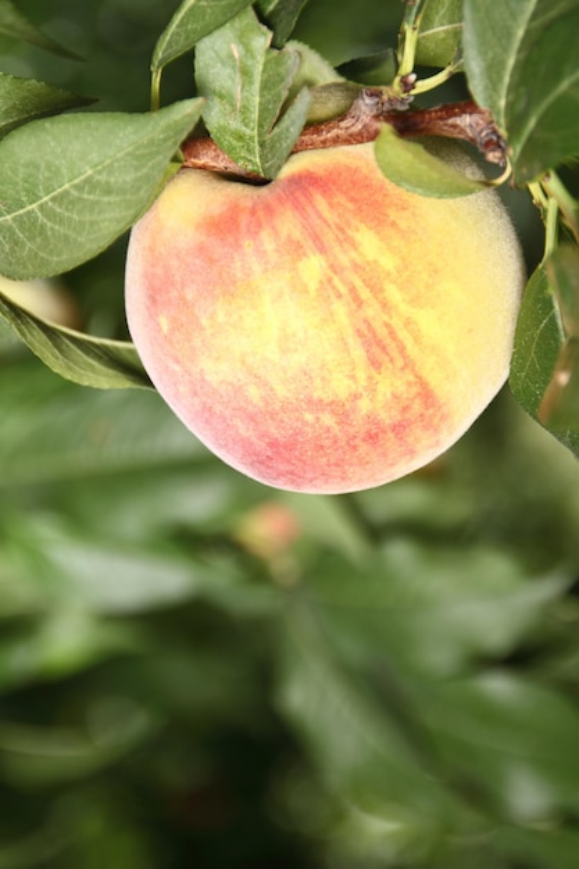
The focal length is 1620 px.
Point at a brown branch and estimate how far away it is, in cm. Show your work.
Location: (368, 129)
Edges: (182, 149), (490, 118)
Size in the image = √((490 − 182)² + (149 − 118)²) = 310 px
Physical size ≈ 5.8 cm
Distance = focal length × physical size / size in the image = 1620 × 5.8 / 310 = 30.3 cm
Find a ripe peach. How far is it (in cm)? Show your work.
Location: (324, 317)
Edges: (127, 297), (513, 336)
Size in the image = √((513 − 127)² + (336 − 297)²) = 388 px
Physical size ≈ 7.4 cm
Distance = focal length × physical size / size in the image = 1620 × 7.4 / 388 = 30.9 cm
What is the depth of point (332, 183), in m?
0.306
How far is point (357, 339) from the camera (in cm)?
30.6
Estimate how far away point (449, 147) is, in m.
0.322
